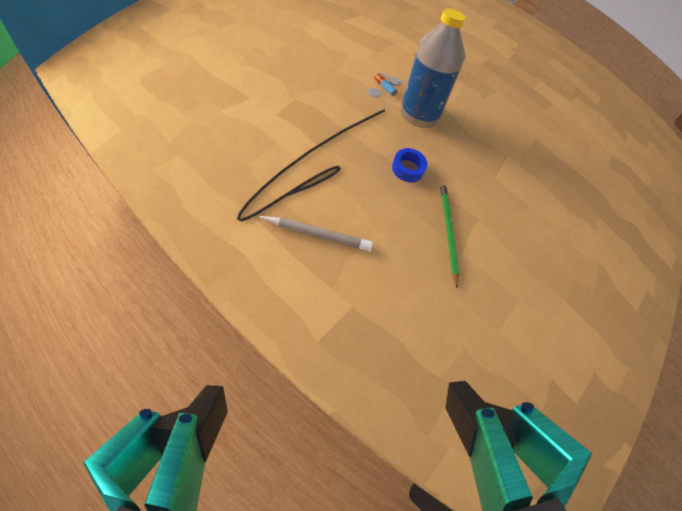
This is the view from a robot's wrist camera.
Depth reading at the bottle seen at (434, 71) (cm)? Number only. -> 41.9
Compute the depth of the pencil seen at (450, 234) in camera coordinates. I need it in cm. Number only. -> 44.1
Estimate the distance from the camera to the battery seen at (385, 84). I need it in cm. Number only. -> 54.0
